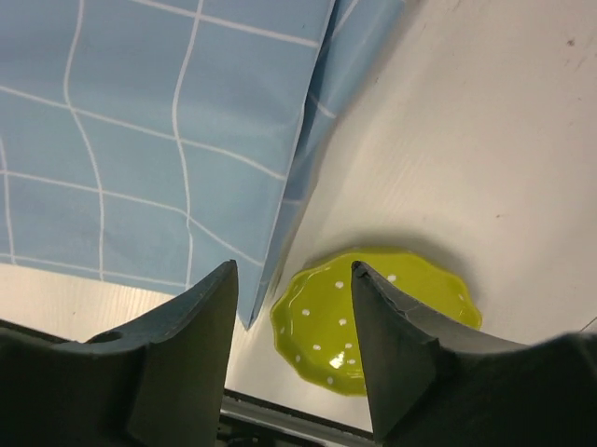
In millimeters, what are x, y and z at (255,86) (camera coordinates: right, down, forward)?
(-26, -83, 218)

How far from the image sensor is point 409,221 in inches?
12.05

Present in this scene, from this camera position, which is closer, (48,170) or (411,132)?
(411,132)

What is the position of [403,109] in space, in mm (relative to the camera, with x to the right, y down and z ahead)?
(75, -83, 260)

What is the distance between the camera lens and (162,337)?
0.074 m

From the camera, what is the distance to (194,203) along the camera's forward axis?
309 millimetres

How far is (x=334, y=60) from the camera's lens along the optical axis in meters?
0.212

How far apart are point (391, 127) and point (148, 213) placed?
0.717 feet

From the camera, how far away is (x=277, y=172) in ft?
0.787

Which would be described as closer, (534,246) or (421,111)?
(421,111)

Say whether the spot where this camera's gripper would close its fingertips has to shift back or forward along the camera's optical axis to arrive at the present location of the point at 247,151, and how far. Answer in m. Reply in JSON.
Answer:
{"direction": "forward", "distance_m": 0.096}

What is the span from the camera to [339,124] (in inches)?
10.63

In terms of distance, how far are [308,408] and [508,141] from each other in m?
0.378

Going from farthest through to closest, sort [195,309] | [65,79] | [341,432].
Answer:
[341,432] > [65,79] > [195,309]

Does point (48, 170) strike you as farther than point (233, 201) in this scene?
Yes

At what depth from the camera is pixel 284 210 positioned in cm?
27.3

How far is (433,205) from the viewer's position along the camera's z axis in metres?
0.297

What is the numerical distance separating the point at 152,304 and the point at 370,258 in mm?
236

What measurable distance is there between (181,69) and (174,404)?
8.72 inches

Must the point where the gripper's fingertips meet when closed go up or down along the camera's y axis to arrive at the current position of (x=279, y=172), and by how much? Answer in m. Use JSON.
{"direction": "up", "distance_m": 0.051}

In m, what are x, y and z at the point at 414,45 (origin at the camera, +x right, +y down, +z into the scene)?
(0.077, -0.119, 0.239)

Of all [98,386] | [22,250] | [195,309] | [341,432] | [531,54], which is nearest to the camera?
[98,386]

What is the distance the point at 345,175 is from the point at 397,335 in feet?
0.721

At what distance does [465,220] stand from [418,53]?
0.139 m

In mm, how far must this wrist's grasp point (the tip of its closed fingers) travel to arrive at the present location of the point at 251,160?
120

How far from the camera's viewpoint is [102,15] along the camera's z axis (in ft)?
0.803

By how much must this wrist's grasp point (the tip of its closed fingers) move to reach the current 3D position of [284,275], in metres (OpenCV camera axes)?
(-0.012, 0.031, 0.199)
